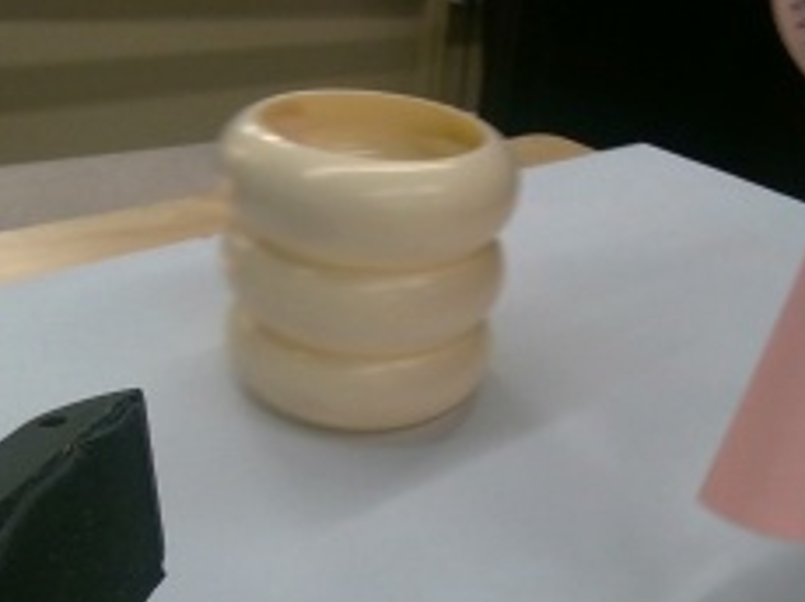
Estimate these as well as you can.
The span of the cream ribbed cup located at 372,176 from edge to edge is 0.096 meters.
